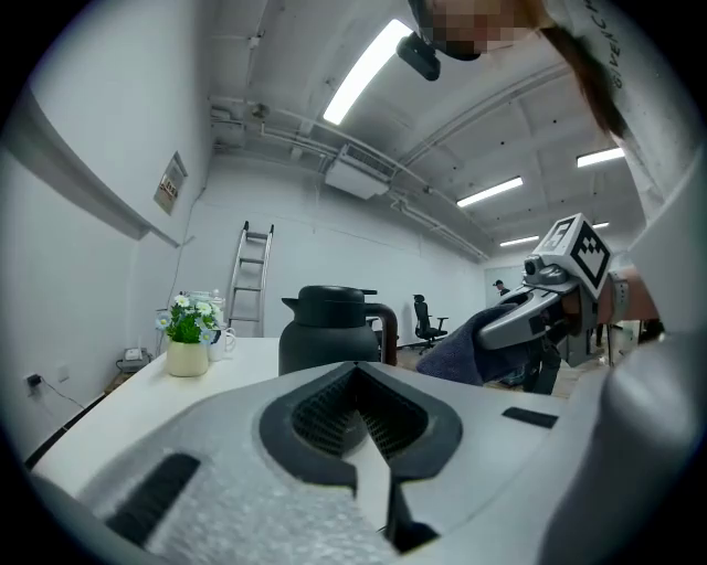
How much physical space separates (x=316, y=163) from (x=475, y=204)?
3899 millimetres

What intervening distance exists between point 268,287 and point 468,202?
382.5 centimetres

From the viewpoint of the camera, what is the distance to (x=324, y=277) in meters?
2.615

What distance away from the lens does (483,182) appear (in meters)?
2.791

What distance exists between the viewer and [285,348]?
183 millimetres

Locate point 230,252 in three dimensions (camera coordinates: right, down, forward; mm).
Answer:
(-1662, -388, 1932)

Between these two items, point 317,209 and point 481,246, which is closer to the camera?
point 317,209

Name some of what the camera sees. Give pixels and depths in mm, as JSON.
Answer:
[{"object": "kettle", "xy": [327, 332], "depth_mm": 179}]

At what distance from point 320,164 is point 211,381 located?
3.209 metres

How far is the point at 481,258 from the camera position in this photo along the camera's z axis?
580.9cm

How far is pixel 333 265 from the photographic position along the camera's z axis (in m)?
2.713

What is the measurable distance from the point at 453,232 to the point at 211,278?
4910 millimetres

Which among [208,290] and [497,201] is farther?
[497,201]

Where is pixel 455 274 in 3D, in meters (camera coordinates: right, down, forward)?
(3.159, -0.208, 4.718)

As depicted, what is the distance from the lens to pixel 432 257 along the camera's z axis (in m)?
4.109

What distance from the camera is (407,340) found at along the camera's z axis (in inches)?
134.85

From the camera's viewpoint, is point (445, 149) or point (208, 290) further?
point (445, 149)

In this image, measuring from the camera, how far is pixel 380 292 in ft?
10.302
